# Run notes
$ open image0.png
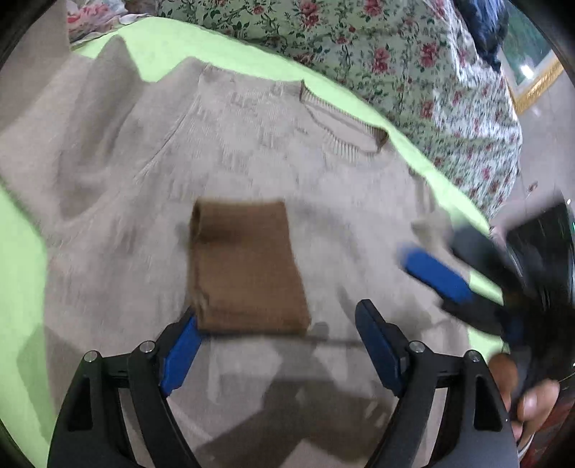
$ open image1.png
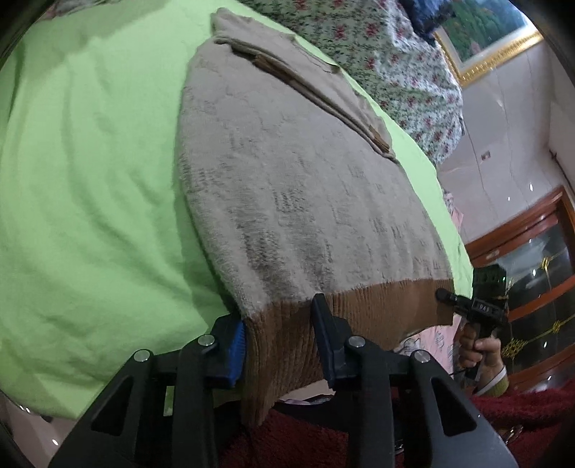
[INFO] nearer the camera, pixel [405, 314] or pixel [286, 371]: pixel [286, 371]
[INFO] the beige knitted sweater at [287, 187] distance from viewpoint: 0.17 metres
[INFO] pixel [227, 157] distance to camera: 0.15 metres
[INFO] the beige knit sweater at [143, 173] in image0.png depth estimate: 0.12 metres
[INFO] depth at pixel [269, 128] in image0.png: 0.19 metres
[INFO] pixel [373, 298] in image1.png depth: 0.17 metres
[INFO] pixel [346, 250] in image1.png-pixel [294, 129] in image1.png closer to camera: pixel [346, 250] in image1.png
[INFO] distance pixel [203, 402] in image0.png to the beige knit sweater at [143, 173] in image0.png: 0.15 metres
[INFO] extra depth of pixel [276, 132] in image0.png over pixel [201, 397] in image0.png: 0.10 metres
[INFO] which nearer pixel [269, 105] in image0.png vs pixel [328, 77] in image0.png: pixel [269, 105] in image0.png
